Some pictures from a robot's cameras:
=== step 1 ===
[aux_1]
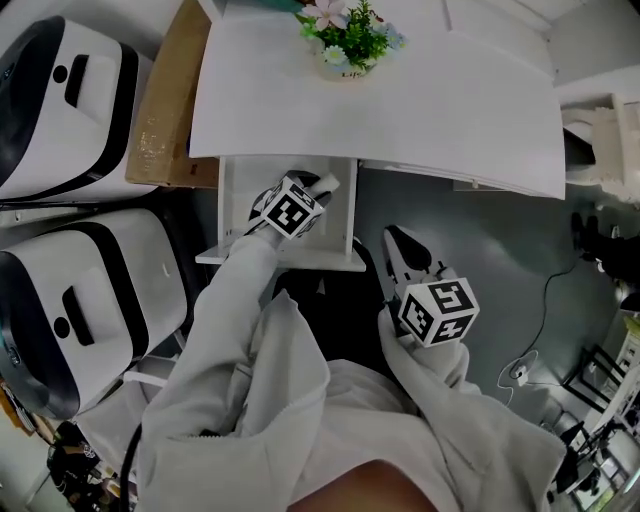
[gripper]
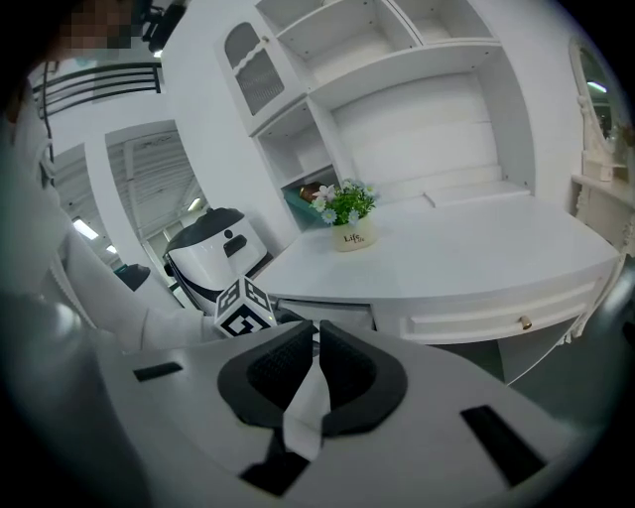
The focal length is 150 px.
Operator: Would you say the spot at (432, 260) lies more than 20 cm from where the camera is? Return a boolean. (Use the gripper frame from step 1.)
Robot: true
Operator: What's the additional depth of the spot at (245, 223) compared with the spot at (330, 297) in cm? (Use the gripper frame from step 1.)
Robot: 61.2 cm
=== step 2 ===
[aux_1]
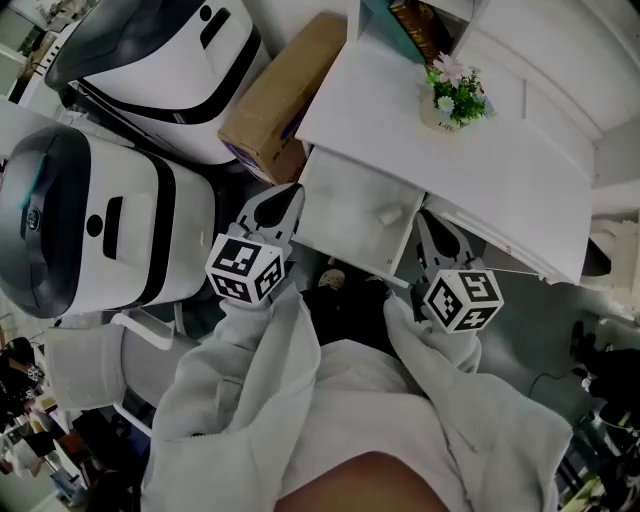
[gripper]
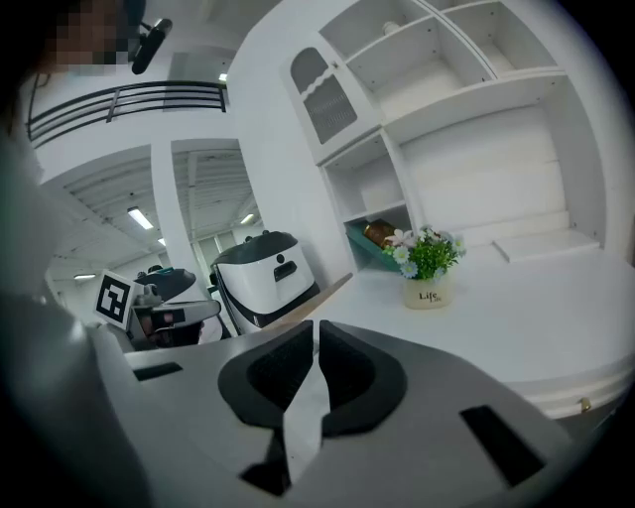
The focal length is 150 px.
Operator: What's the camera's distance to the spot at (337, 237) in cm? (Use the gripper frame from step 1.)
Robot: 40.2 cm
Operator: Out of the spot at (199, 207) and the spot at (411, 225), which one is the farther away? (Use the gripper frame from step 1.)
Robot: the spot at (199, 207)
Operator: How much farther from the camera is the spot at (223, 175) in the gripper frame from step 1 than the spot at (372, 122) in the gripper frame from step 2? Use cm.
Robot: 63.9 cm
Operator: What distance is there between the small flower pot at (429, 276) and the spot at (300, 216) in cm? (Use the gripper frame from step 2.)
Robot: 98.3 cm
